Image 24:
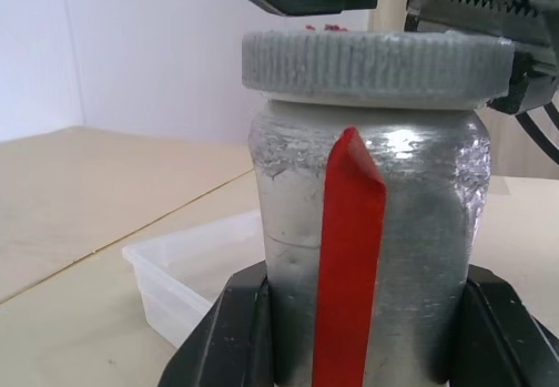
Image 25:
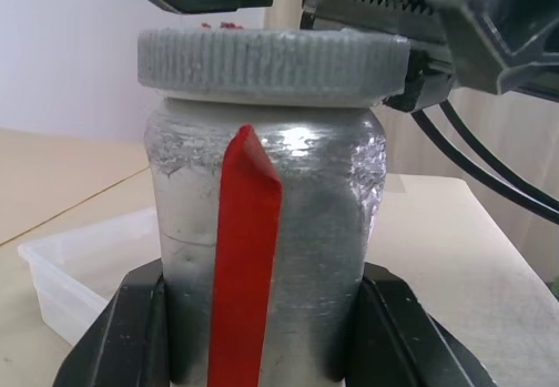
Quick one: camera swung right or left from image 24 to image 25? right
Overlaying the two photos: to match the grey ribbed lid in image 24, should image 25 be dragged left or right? right
